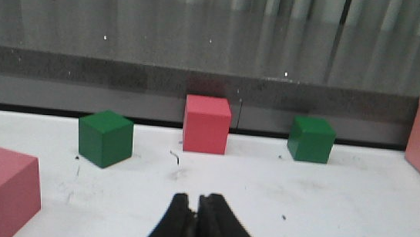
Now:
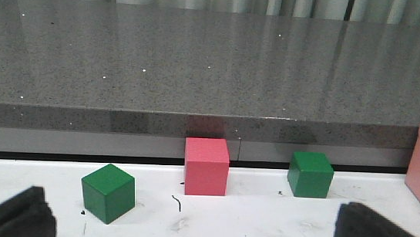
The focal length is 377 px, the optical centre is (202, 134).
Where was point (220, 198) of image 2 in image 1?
[219, 156]
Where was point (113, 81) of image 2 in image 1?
[114, 41]
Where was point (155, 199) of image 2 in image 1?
[152, 152]
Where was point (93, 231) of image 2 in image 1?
[87, 174]
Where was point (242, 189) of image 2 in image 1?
[241, 151]
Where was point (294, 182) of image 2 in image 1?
[294, 148]
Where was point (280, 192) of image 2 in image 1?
[279, 156]
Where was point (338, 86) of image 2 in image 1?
[338, 65]
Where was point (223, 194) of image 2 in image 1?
[223, 152]
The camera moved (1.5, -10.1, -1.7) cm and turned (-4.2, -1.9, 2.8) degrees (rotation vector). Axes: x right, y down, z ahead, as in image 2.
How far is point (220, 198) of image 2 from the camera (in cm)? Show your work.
Same point in image 1: (219, 156)
Lens distortion: small
Corrected for the turn = (219, 156) rotated by (4.2, 1.9, -2.8) degrees = (232, 127)
Shift in y = 127 - 198 = -71 px
Pixels from centre = 127 - 134 = -7 px
Depth = (focal length · move down - pixels from centre · move ahead) / shift = (377 · (-10.1) - (-7) · (-1.7)) / (-71) = (-3807.7 - 11.9) / (-71) = -3819.6 / (-71) = 53.8 cm
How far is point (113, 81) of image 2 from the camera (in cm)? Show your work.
Same point in image 1: (114, 41)
Lens distortion: small
Corrected for the turn = (114, 41) rotated by (4.2, 1.9, -2.8) degrees = (120, 16)
Shift in y = 16 - 81 = -65 px
Pixels from centre = 16 - 134 = -118 px
Depth = (focal length · move down - pixels from centre · move ahead) / shift = (377 · (-10.1) - (-118) · (-1.7)) / (-65) = (-3807.7 - 200.6) / (-65) = -4008.3 / (-65) = 61.7 cm
